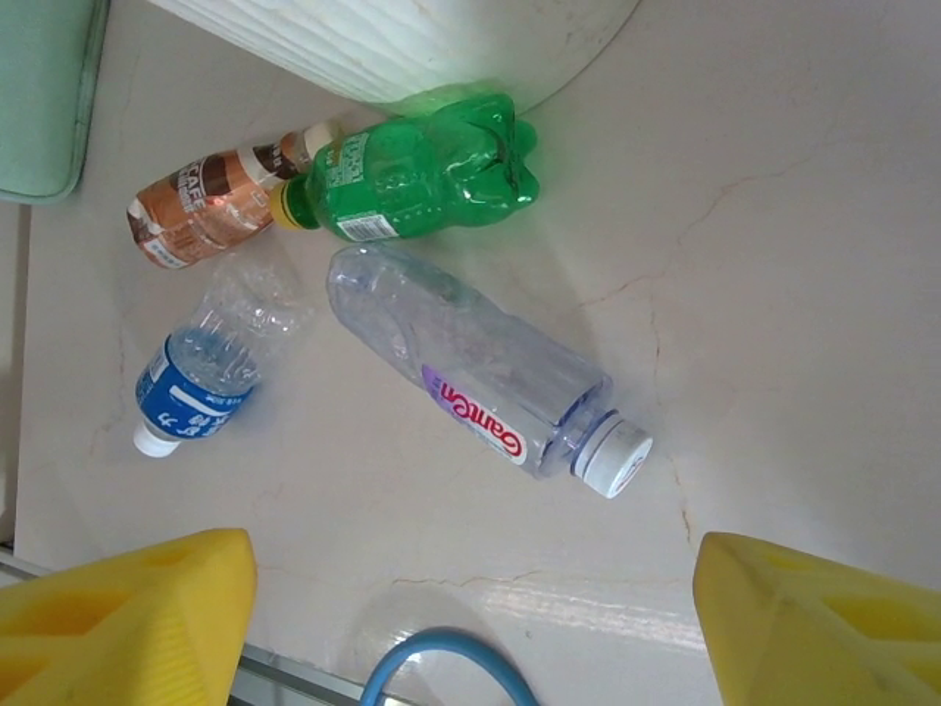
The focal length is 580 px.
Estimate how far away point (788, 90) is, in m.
0.237
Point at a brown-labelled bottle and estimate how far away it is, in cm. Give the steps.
Pixel: (206, 205)
Opposite edges: (222, 151), (258, 232)
Apparent span = √((258 − 222)² + (232 − 151)²) = 89 px
True span ≈ 5.3 cm
Depth = focal length × true span ÷ apparent span = 580 × 5.3 ÷ 89 = 34.5 cm
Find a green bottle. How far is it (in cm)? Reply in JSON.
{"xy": [419, 177], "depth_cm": 26.9}
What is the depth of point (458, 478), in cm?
31.3
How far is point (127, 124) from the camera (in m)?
0.522
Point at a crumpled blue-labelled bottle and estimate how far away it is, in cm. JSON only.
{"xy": [199, 375], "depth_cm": 35.5}
